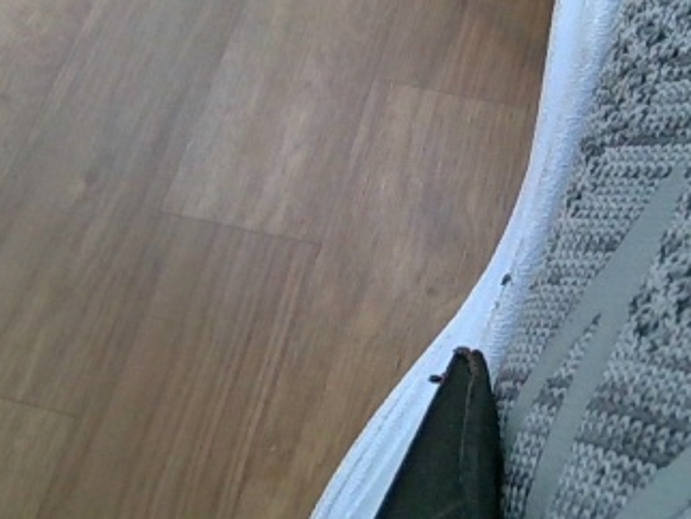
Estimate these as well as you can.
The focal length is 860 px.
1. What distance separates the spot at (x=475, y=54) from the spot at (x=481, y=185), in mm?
About 103 millimeters.
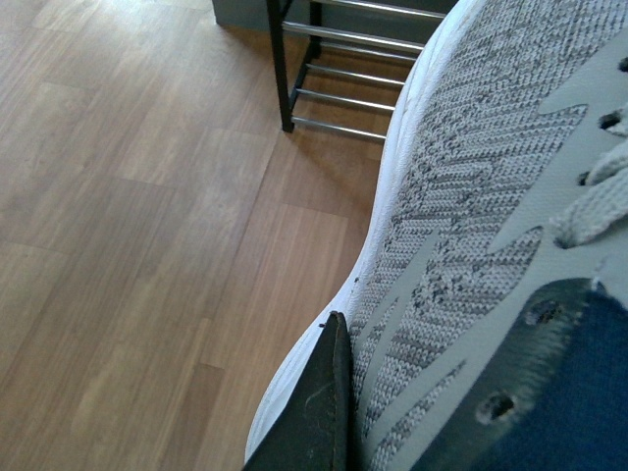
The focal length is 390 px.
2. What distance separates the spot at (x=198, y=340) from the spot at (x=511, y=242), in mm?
About 608 millimeters.
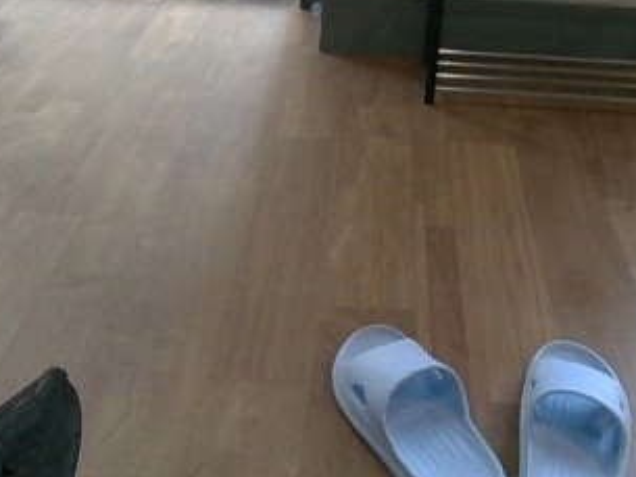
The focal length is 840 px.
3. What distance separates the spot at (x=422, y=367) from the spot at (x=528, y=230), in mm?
About 367 millimeters.
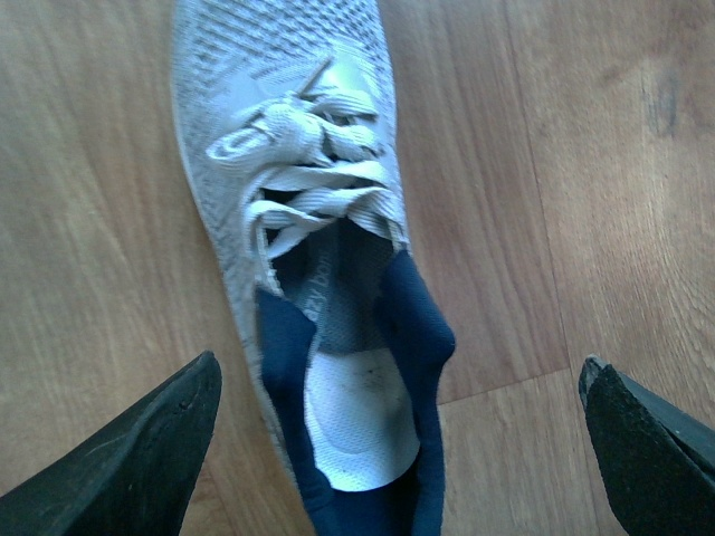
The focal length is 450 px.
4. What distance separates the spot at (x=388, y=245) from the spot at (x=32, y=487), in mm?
About 98 millimeters.
